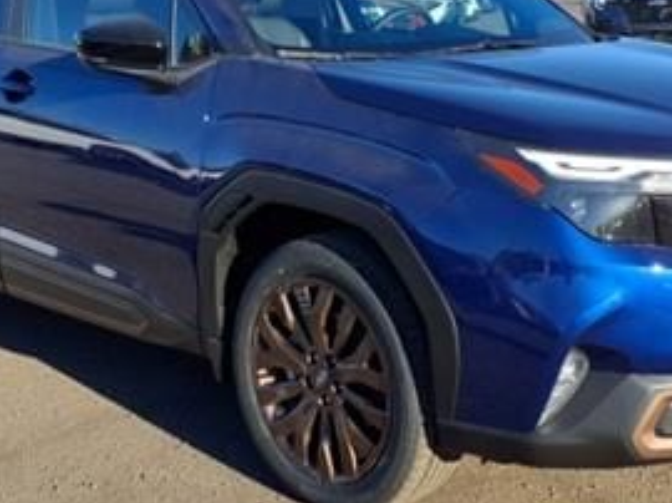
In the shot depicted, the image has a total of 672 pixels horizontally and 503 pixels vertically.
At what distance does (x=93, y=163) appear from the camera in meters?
3.92

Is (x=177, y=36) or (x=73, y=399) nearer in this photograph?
(x=177, y=36)

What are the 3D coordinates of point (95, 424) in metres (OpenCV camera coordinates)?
(-0.84, 0.60, 4.31)

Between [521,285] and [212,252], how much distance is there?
108 cm

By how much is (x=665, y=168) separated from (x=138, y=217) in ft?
5.57

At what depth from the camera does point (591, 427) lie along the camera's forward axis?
289cm

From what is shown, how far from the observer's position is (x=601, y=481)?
3649 mm

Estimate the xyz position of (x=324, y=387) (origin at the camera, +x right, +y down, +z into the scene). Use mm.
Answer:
(-30, 379, 3440)

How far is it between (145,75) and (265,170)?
2.05 feet

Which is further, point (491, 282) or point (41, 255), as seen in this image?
point (41, 255)

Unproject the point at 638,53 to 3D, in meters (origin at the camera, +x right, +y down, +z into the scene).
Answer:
(0.99, -0.65, 3.92)

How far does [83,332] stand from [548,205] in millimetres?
2986

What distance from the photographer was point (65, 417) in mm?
4404

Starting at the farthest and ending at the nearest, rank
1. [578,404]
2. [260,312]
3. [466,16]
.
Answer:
[466,16] → [260,312] → [578,404]

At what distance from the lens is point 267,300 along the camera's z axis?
3.51 meters

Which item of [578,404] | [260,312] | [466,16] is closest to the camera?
[578,404]

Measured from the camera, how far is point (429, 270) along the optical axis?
3.01m

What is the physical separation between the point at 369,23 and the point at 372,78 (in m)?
0.62

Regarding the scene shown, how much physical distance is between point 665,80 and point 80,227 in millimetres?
1935

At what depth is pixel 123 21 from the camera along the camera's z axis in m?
3.60

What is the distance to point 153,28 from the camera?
3.56m

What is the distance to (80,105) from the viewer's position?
397cm
